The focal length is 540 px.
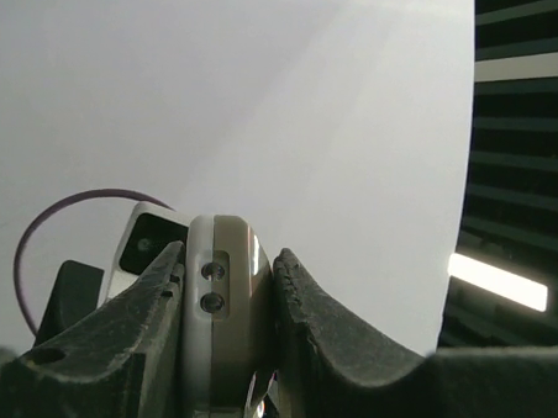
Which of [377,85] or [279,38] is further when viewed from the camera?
[377,85]

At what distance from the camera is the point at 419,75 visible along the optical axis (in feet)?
2.791

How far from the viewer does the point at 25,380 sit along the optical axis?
0.132 ft

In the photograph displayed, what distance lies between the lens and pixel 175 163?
0.752 meters

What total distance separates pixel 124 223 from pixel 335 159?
0.332 metres

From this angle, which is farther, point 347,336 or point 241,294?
point 241,294

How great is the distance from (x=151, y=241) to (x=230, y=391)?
22.4 cm

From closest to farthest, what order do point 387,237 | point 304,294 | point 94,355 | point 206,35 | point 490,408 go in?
point 490,408 < point 94,355 < point 304,294 < point 206,35 < point 387,237

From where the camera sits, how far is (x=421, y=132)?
87.1cm

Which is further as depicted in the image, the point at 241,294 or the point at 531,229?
the point at 531,229

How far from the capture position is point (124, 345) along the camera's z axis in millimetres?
78

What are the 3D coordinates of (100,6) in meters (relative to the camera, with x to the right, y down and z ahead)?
(-0.237, -0.269, 0.683)

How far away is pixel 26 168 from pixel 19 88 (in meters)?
0.105

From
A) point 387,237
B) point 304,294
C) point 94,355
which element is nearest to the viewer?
point 94,355

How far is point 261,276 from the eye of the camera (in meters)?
0.124

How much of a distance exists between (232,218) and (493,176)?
8.059ft

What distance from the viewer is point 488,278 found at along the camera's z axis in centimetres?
242.7

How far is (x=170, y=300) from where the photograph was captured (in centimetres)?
10.2

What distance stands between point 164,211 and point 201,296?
0.723 feet

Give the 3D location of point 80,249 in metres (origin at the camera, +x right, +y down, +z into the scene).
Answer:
(-0.276, 0.057, 0.725)

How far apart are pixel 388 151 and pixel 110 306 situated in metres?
0.795

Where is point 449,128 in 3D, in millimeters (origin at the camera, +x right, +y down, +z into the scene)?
(277, -131, 888)

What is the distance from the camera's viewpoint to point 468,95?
888 millimetres
